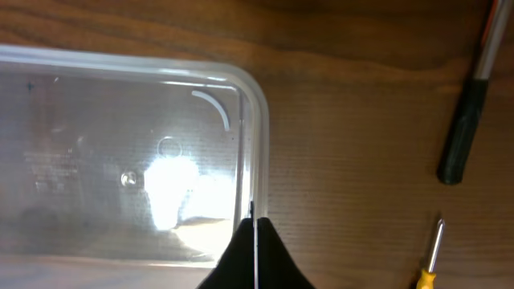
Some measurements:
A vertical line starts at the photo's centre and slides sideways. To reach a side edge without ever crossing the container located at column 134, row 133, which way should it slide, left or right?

right

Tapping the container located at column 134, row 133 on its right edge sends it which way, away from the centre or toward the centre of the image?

away from the centre

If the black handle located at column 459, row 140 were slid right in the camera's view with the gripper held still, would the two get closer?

no

